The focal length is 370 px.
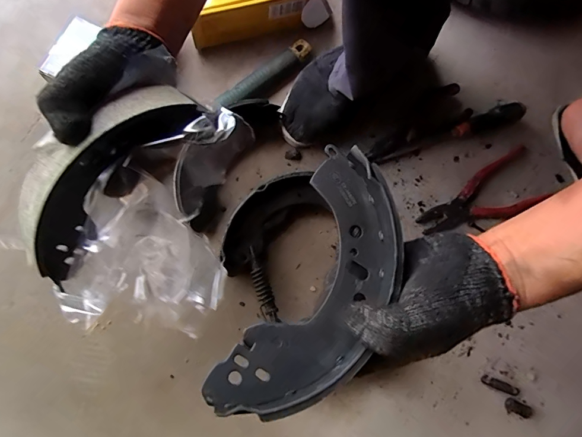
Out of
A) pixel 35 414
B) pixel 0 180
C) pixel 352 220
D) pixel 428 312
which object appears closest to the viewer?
pixel 428 312

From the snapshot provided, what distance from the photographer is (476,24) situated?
593 mm

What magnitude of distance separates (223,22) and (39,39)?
0.938 ft

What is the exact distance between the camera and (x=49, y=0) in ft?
1.780

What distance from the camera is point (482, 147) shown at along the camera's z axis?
577 millimetres

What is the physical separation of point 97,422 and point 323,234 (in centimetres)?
38.5

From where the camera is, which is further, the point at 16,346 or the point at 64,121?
the point at 16,346

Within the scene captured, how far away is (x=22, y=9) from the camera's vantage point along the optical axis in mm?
533

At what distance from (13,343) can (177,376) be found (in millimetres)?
224

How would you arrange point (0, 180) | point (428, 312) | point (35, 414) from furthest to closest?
point (0, 180)
point (35, 414)
point (428, 312)

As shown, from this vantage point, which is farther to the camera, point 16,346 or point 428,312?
point 16,346

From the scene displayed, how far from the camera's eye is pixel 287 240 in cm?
51.8

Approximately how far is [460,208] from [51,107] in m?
0.508

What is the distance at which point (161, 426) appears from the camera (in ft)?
1.511

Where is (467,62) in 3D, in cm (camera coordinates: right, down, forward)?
(26.8, -23.9, 59.2)

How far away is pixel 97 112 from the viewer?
0.269 meters

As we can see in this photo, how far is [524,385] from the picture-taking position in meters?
0.516

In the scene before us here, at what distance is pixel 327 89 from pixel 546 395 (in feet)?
1.635

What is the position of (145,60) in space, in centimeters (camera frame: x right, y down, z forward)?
(-11.6, -12.5, 28.1)

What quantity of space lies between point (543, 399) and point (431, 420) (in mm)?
150

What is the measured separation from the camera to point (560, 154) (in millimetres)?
582

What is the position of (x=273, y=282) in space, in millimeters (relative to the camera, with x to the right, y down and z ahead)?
(-25, 88, 509)
